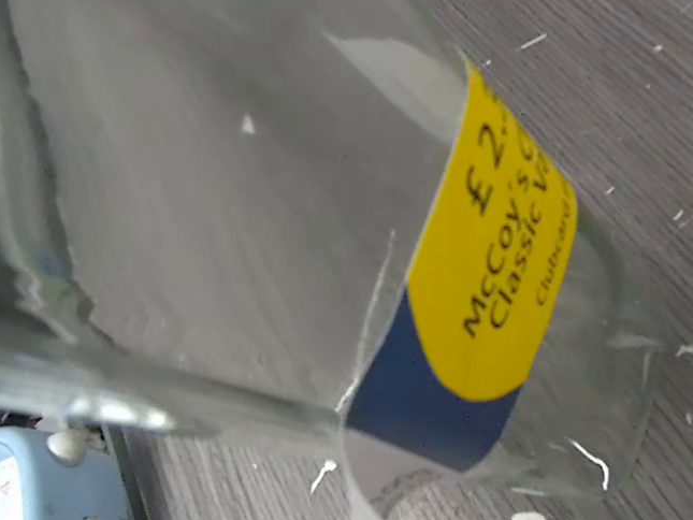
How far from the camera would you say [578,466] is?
0.176m

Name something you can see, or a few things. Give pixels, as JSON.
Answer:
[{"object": "yellow-and-blue label", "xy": [489, 256]}]

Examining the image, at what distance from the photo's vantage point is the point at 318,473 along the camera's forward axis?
8.92 inches

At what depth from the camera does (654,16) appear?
0.656 feet

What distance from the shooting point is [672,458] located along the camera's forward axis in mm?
163

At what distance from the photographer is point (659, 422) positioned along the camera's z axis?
0.167 metres

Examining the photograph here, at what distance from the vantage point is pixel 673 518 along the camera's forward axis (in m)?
0.159
